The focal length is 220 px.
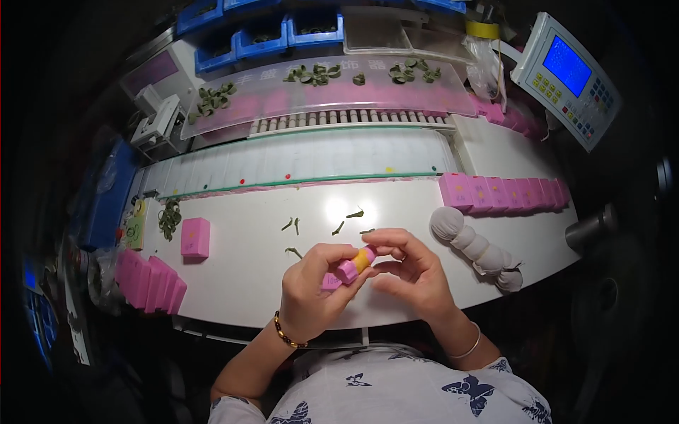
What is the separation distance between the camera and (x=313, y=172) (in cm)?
40.0

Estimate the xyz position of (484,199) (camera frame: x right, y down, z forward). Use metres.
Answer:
(0.275, -0.024, 0.352)

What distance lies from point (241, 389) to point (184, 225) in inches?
12.29

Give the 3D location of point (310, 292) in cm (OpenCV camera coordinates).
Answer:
(-3.0, 7.4, 18.9)

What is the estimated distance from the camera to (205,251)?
0.350 metres

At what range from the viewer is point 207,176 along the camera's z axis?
0.405m

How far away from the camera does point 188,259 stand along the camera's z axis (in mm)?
353

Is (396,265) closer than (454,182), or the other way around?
(396,265)

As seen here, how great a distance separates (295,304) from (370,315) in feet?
0.599

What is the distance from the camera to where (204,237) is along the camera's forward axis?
35.1cm

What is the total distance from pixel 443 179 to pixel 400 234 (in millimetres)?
214

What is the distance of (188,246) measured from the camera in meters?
0.327

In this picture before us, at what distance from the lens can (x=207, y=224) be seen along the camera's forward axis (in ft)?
1.192

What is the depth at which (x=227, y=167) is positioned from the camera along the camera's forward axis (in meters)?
0.409

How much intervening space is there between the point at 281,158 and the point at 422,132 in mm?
304

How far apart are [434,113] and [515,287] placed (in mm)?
421

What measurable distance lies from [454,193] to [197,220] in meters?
0.482

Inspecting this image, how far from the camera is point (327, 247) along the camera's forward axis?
0.209 m

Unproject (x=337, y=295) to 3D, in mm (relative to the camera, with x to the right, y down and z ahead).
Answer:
(-4, 87, 214)
